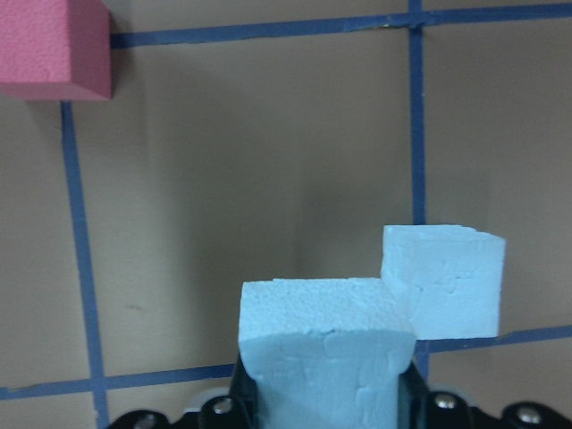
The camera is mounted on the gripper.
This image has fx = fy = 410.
Could you estimate how far point (463,321) is from the camera? (in cm) about 24.4cm
If I'm looking through this camera, how far away is point (57,285)? (in cm) about 28.8cm
I'm checking: point (264,88) further than 60cm from the camera? Return a boolean. false
What's the distance to point (551,329) from the camera position? (in cm) about 31.4cm
Report the depth value at point (441,377). (in cm) about 31.2cm
